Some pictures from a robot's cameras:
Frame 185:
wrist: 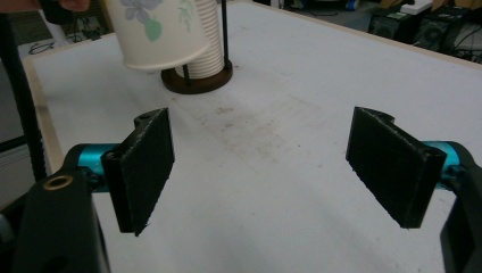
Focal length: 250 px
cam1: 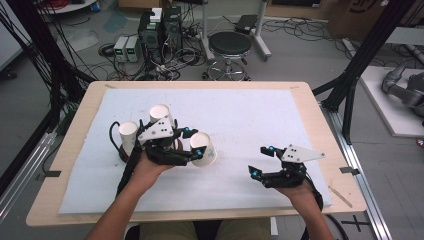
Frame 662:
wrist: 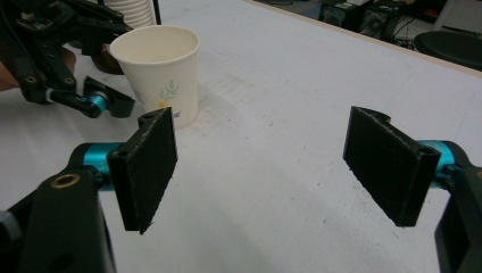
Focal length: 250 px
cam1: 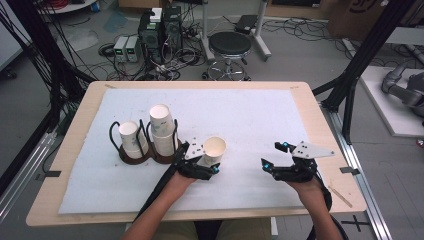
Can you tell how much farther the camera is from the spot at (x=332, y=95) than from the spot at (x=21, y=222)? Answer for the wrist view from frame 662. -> approximately 23.8 centimeters
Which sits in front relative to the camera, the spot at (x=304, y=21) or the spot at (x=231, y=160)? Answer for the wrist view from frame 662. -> the spot at (x=231, y=160)
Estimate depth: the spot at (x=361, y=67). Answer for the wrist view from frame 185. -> approximately 37.2 centimeters
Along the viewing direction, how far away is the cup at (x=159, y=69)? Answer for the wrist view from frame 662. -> approximately 19.4 centimeters
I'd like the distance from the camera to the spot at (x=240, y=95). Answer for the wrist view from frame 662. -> approximately 29.7 centimeters
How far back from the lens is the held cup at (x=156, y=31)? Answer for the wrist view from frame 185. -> approximately 20.6 centimeters
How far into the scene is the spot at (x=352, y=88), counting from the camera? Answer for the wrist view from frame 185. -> approximately 33.2 centimeters
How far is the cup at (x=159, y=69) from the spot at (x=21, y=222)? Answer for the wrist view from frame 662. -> approximately 15.2 centimeters
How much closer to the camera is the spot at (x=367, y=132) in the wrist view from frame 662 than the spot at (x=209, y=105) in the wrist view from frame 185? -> 22.4 centimeters
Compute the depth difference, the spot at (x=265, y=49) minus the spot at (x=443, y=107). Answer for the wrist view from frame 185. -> approximately 14.6 centimeters
